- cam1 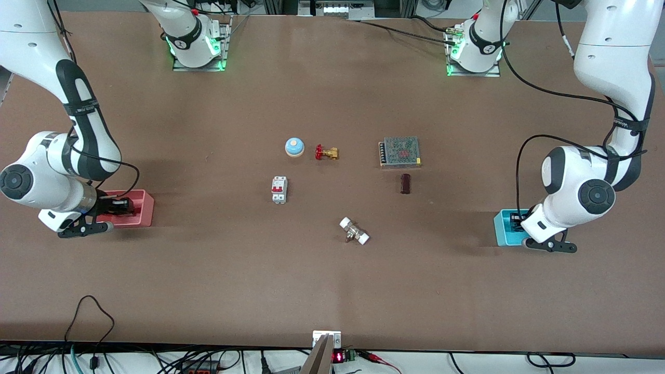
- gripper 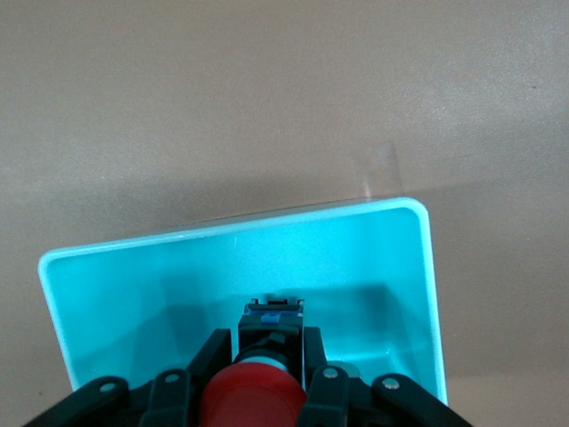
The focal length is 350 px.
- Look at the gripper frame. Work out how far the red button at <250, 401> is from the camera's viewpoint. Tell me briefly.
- Estimated at 4.1 inches.
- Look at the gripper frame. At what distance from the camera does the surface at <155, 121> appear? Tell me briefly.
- It's about 7.5 inches away.
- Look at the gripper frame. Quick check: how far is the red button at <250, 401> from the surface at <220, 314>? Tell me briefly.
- ~4.1 inches
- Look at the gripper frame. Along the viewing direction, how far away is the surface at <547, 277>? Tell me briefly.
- Approximately 7.4 inches.
